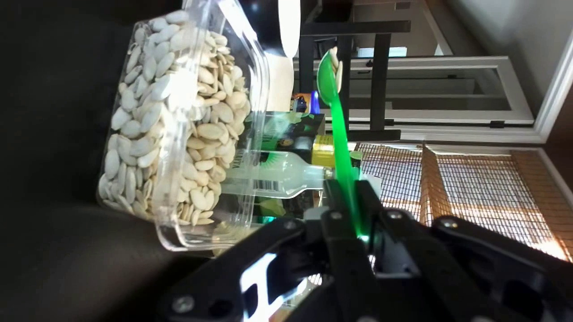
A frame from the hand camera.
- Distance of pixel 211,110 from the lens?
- 26.1 cm.
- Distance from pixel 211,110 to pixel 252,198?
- 9.4 cm.
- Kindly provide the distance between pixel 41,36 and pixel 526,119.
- 283.4 cm.
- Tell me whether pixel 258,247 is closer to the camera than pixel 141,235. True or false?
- True.
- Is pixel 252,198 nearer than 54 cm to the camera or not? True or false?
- True.
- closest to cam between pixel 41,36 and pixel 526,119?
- Pixel 41,36.
